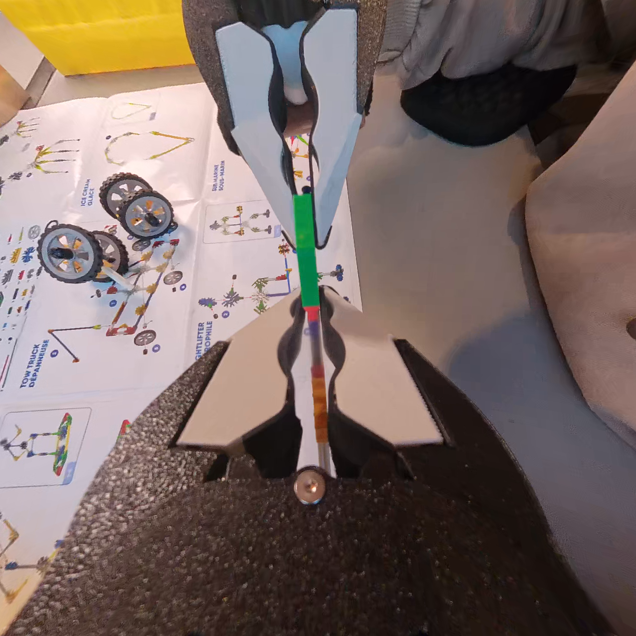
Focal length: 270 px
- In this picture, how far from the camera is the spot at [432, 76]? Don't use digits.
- twenty-seven centimetres
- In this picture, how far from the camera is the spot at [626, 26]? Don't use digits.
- twenty-one centimetres
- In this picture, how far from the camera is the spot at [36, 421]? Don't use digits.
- twenty centimetres
